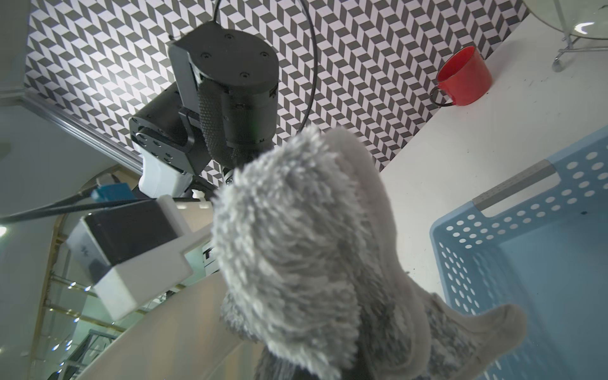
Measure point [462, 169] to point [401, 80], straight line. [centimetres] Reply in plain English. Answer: As the crow flies, point [462, 169] to point [401, 80] is 32.2cm.
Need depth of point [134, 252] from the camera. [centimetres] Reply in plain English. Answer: The distance between the lens and point [134, 252] is 10.5cm.
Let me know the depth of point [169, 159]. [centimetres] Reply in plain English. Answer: Point [169, 159] sits 22.2cm from the camera.
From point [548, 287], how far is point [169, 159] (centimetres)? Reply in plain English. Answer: distance from point [548, 287] to point [169, 159] is roughly 42.7cm
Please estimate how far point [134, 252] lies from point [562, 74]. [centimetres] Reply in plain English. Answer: A string stretched from point [134, 252] to point [562, 74] would measure 58.3cm.
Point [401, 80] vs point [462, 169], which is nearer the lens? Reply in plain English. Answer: Of point [462, 169] and point [401, 80], the one nearer the lens is point [462, 169].
